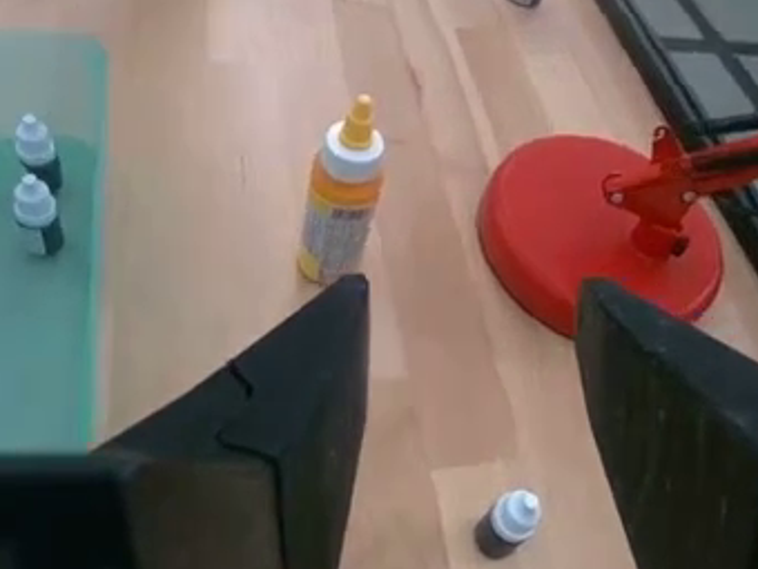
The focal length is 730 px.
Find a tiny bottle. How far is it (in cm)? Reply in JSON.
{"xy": [346, 177], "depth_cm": 33.1}
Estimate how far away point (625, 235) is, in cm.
42.7
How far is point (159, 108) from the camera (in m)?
0.453
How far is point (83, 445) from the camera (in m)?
0.311
